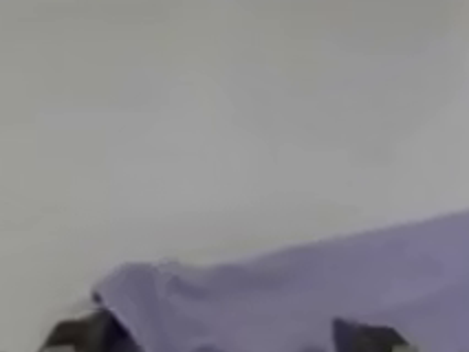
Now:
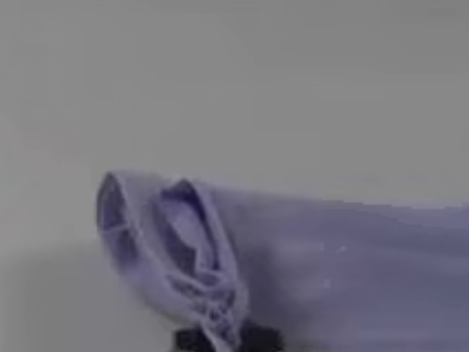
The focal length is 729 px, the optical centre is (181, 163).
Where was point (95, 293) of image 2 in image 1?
out of view
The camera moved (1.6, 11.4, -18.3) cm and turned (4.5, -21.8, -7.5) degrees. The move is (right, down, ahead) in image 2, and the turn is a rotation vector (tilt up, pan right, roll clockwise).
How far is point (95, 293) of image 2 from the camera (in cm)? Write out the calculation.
Match in image 1: out of view, so can't triangulate
Depth by eye ≈ 27.1 cm
